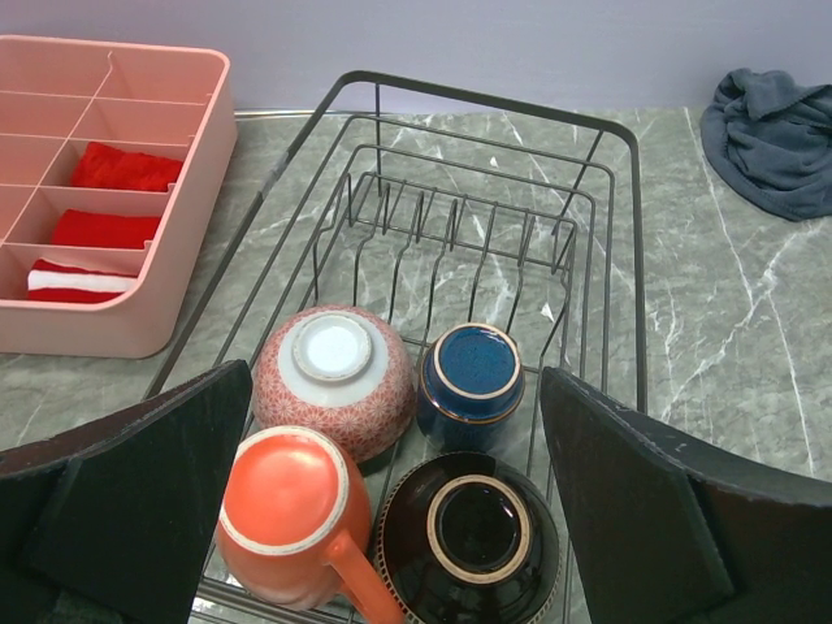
forward distance from the gripper tips along the approach axis to the small dark blue cup at pixel (473,375):
7.7 centimetres
claw tip to the dark brown bowl at pixel (475,533) distance:
14.8 centimetres
measured fingertip distance to the pinkish patterned bowl at pixel (334,377):
16.2 centimetres
fingertip-to-pink compartment tray at pixel (104,221) lateral offset:
left by 24.3 centimetres
the small dark blue cup at pixel (473,375) lateral offset from the fingertips:
right by 3.9 centimetres
lateral correction for the orange mug at pixel (286,514):
left by 4.8 centimetres
the orange mug at pixel (286,514) depth estimate:
21.6 centimetres
